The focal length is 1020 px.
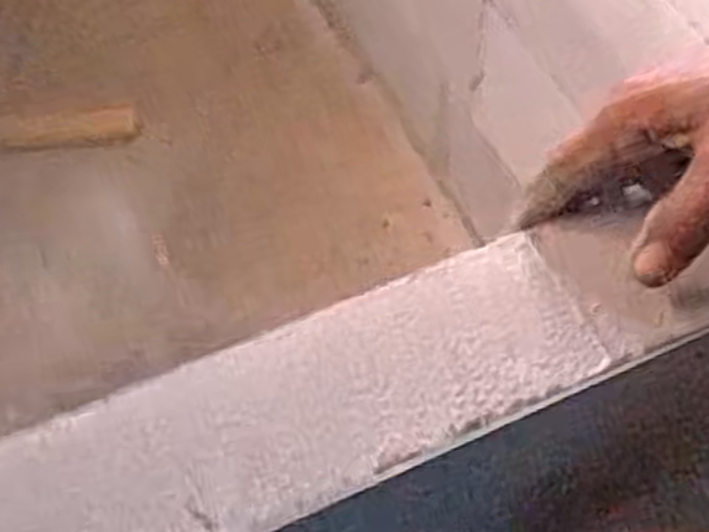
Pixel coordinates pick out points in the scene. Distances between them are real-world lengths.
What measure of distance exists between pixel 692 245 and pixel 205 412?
0.655 feet

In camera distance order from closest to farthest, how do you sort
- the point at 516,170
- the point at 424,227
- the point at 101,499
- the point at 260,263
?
the point at 101,499, the point at 516,170, the point at 424,227, the point at 260,263

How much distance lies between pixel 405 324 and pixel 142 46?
1.260 meters

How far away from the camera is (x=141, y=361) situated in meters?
1.685

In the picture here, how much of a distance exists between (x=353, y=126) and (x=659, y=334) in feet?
4.008

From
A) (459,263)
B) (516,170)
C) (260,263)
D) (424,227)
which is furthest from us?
(260,263)

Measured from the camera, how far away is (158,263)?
5.489 feet

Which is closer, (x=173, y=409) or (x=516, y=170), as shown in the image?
(x=173, y=409)

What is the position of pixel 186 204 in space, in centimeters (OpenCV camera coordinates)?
(-26.9, -9.9, 165.1)

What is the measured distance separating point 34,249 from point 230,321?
1.082ft

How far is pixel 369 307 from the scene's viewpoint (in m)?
0.417

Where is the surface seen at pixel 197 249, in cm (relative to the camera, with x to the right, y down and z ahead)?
(-25.6, -2.7, 168.1)

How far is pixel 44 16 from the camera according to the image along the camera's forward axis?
1566 millimetres

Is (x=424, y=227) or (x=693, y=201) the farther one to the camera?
(x=424, y=227)

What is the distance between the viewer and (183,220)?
1.658m

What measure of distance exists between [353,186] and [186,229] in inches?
11.34

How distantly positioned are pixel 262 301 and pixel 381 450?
134.0 centimetres

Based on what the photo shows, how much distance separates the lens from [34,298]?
1621 mm

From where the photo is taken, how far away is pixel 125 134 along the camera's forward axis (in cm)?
158.0

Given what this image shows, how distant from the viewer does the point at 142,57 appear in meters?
1.576

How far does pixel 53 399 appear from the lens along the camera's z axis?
166.0 cm

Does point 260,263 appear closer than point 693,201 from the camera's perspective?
No

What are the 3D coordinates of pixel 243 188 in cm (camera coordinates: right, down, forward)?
(-17.5, -12.4, 162.9)
